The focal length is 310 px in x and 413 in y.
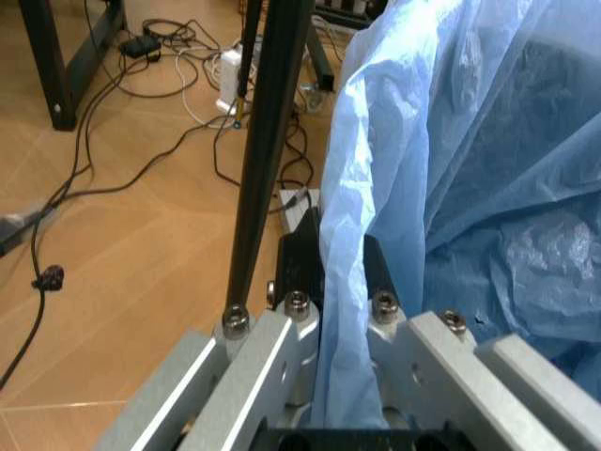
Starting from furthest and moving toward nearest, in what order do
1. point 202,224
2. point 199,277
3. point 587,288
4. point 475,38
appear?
point 202,224, point 199,277, point 587,288, point 475,38

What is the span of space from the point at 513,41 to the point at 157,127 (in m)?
1.092

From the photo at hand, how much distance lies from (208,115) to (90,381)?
0.799 m

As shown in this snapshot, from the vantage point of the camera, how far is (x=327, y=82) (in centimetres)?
124.1

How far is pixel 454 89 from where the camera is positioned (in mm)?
146

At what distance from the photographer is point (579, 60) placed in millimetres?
140

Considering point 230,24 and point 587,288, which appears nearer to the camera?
point 587,288

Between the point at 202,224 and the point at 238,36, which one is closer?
the point at 202,224

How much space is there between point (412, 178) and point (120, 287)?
2.316ft

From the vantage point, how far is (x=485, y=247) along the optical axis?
18.2 centimetres

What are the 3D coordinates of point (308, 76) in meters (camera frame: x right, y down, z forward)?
(0.042, -0.577, 1.548)

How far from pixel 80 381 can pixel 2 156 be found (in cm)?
60.9

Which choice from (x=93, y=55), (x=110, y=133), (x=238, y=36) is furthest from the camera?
(x=238, y=36)

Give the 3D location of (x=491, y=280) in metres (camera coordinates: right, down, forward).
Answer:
(0.113, 0.024, 0.179)

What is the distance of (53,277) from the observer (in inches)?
25.34

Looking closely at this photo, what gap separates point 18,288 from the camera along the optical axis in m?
0.619

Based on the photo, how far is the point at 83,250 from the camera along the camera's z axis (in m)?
0.701

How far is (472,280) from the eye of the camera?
0.185 metres

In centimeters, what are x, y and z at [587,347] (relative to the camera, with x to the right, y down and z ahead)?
(15.4, 4.8, 16.2)

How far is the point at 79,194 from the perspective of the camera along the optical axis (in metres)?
0.794

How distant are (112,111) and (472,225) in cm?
117.7

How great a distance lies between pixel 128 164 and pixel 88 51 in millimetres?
480

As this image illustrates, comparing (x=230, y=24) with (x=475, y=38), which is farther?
(x=230, y=24)
